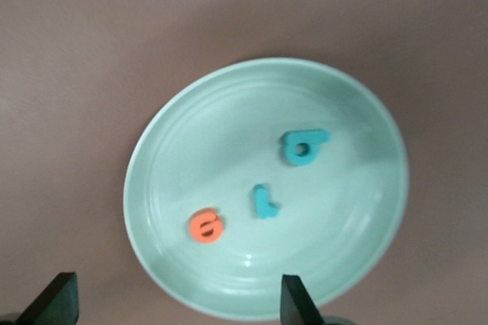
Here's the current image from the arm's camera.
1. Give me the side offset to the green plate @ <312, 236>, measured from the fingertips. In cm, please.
right: 9.7
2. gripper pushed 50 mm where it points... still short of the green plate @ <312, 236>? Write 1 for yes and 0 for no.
1
